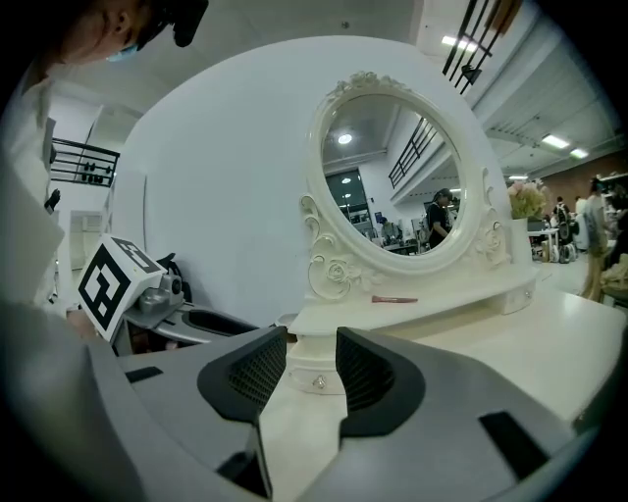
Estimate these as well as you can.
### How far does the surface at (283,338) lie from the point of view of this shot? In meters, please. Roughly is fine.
0.10

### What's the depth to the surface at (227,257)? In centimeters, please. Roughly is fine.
53

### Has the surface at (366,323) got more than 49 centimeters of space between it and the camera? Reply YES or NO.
NO

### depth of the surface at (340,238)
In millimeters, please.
384

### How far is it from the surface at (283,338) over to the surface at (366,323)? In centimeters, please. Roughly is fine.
23

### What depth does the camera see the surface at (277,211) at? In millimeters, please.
472

